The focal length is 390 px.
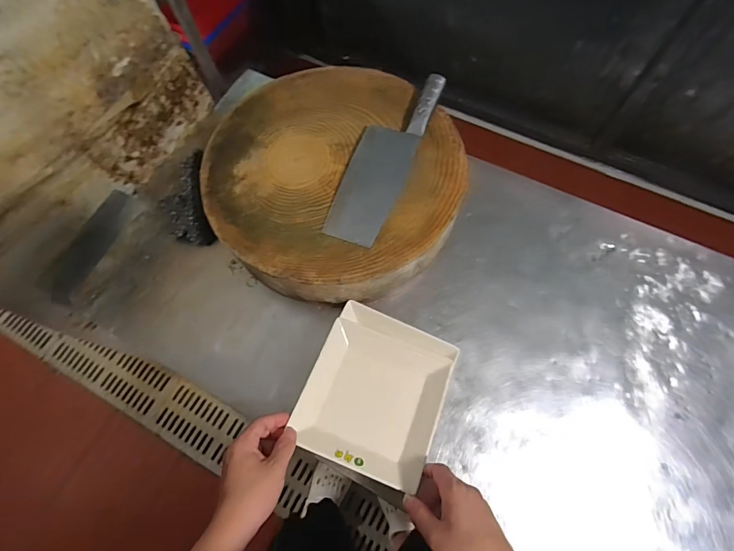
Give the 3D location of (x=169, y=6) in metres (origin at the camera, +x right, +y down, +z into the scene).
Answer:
(-0.638, -0.868, 1.256)

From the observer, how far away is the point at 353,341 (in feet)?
1.961

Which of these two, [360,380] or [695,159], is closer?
[360,380]

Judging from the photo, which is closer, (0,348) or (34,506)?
(34,506)

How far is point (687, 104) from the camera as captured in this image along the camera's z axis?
138.8 centimetres

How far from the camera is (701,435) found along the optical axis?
1.853 ft

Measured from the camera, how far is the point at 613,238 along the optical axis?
68.5 centimetres

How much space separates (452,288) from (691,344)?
37.7cm

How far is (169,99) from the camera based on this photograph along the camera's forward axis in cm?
72.6

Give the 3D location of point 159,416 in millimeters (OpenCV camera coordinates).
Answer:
(-750, 508, 1408)

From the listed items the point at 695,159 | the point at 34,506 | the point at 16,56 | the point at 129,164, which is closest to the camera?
the point at 16,56

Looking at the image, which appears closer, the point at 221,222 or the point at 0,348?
the point at 221,222

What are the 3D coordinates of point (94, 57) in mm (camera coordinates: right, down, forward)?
(-409, -327, 584)

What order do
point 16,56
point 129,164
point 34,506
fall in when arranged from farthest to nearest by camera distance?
point 34,506, point 129,164, point 16,56

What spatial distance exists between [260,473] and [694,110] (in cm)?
180.8

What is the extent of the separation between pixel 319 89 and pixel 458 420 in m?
0.594

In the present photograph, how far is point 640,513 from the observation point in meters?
0.534

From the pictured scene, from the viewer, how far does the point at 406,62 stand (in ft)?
6.079

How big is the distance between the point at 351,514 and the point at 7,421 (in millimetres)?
1348

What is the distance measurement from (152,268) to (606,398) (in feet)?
2.550

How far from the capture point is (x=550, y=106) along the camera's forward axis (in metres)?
1.659

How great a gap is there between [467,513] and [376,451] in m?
0.156

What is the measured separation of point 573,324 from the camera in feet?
2.055
